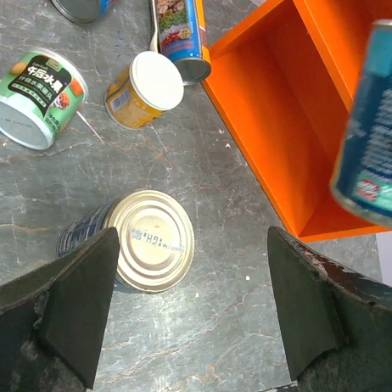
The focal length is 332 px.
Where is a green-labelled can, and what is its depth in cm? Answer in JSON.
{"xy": [34, 98], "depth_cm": 27.5}
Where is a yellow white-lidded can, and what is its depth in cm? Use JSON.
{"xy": [145, 89], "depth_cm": 34.6}
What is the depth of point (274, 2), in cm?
39.0
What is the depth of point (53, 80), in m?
0.29
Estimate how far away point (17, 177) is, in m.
0.31
